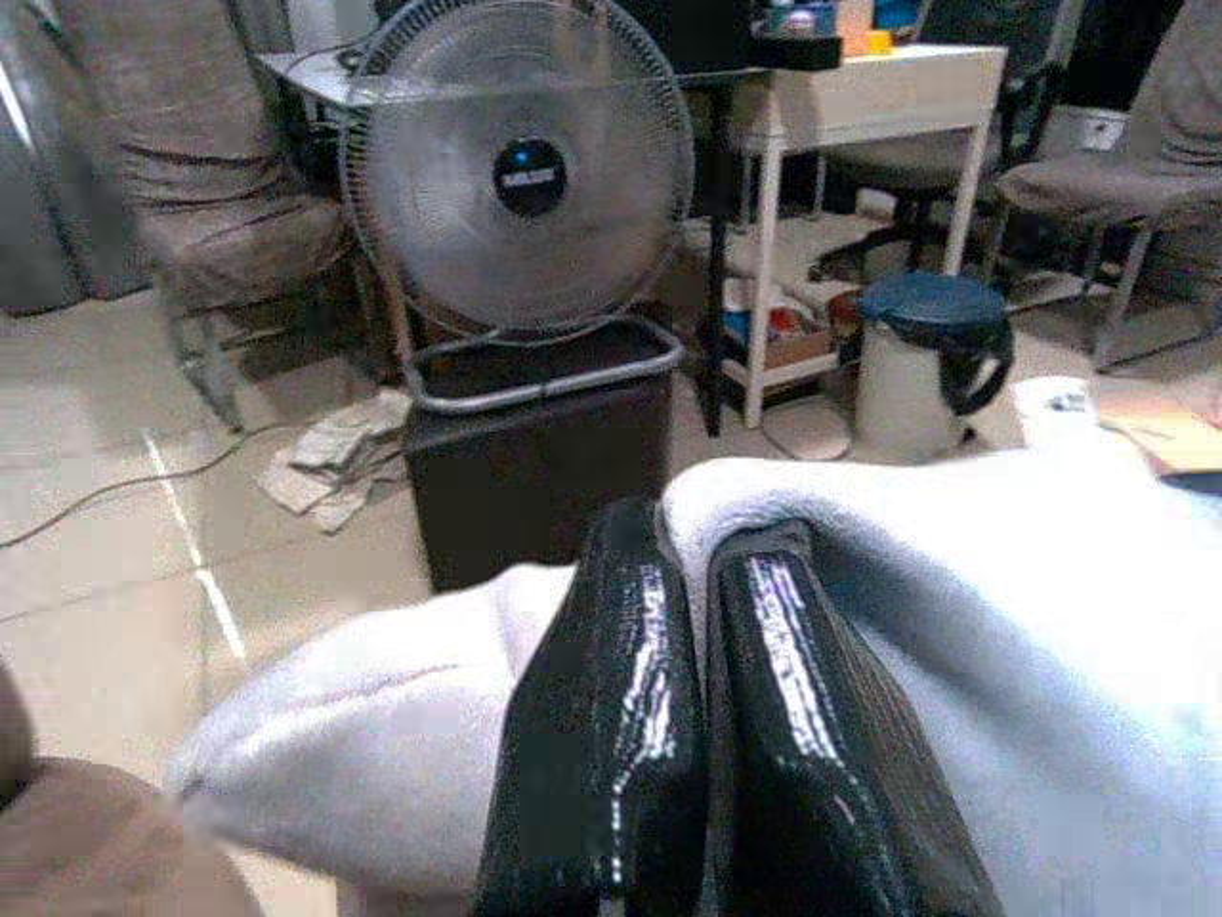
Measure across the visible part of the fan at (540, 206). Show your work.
Physical span ~ 43.4 cm
Endpoints: (348, 206), (688, 206)
Apparent span = 688 - 348 = 340 px
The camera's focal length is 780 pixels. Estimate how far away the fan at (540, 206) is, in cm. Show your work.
Distance from the camera = focal length * physical span / apparent span = 780 * 43.4 / 340 = 99.6 cm
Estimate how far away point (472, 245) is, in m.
0.98
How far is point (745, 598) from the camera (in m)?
0.07
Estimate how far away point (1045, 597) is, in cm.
9.4
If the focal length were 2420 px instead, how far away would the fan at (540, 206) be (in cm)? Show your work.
Distance from the camera = focal length * physical span / apparent span = 2420 * 43.4 / 340 = 308.9 cm
